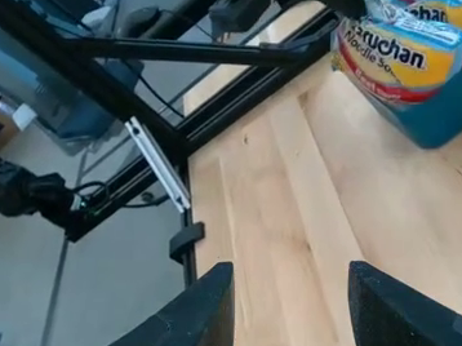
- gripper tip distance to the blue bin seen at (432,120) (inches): 11.8
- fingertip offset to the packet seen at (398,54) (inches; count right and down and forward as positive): (3.9, -2.1, 9.8)
